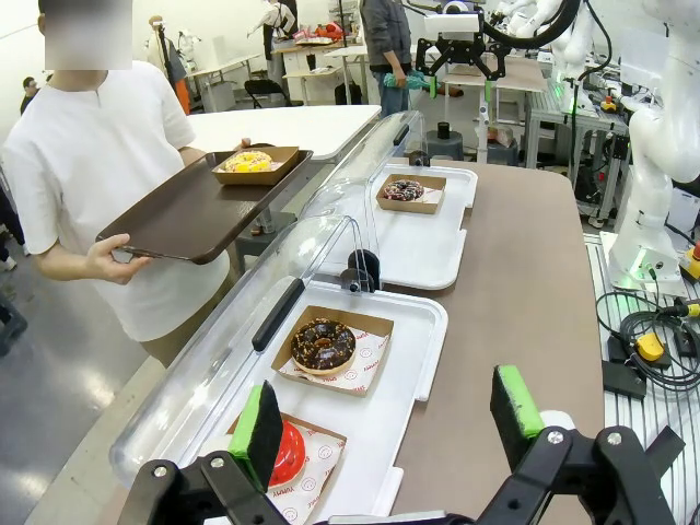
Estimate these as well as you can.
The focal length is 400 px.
Depth to the spot at pixel (485, 226), please.
79.7 centimeters

the depth at the spot at pixel (454, 235)?
76.9 centimeters

What's the range from the camera to the spot at pixel (295, 14)?
315.5 centimeters

Guess how far the spot at pixel (358, 511) is from the lens.
38.5 centimeters

Okay, how far behind the spot at pixel (480, 288) does the spot at pixel (494, 179) sit?
29.6 centimeters

How far does the spot at pixel (418, 315) lie from the point of view of this shot?
60.7 centimeters

What is the distance between the spot at pixel (358, 511) and the spot at pixel (295, 14), measured point to point?
385.5 centimeters

